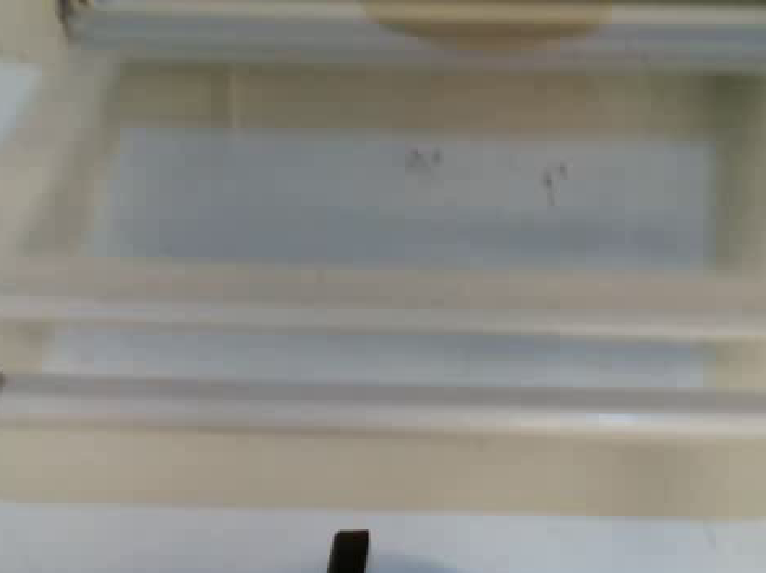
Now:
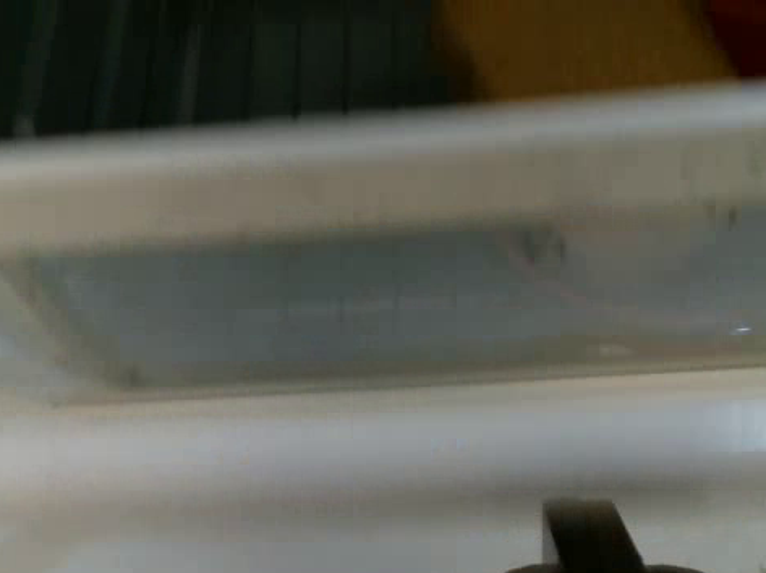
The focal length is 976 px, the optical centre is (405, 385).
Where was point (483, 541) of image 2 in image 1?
[369, 138]
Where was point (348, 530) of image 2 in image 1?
[270, 124]
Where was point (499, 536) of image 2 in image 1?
[381, 136]
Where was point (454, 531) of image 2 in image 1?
[348, 130]
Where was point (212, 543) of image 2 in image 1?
[165, 126]
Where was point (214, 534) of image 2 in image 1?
[167, 120]
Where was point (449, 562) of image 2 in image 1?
[343, 151]
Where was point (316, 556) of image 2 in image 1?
[244, 140]
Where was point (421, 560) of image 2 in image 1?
[323, 148]
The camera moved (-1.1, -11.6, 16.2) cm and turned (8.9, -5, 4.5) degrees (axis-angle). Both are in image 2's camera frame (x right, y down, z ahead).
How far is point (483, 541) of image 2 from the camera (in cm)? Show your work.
Same point in image 1: (369, 138)
Lens distortion: small
Without the rotation = (369, 138) rotated by (-8.9, 5, -4.5) degrees = (441, 295)
Disparity in y = 295 − 541 = -246 px
Pixels from centre = 295 − 385 = -90 px
Depth = (focal length × move down − pixels from centre × move ahead) / disparity = (976 × (-11.6) − (-90) × 16.2) / (-246) = (-11321.6 − (-1458)) / (-246) = -9863.6 / (-246) = 40.1 cm
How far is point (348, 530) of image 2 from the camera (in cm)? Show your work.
Same point in image 1: (270, 124)
Lens distortion: small
Without the rotation = (270, 124) rotated by (-8.9, 5, -4.5) degrees = (345, 290)
Disparity in y = 290 − 530 = -240 px
Pixels from centre = 290 − 385 = -95 px
Depth = (focal length × move down − pixels from centre × move ahead) / disparity = (976 × (-11.6) − (-95) × 16.2) / (-240) = (-11321.6 − (-1539)) / (-240) = -9782.6 / (-240) = 40.8 cm
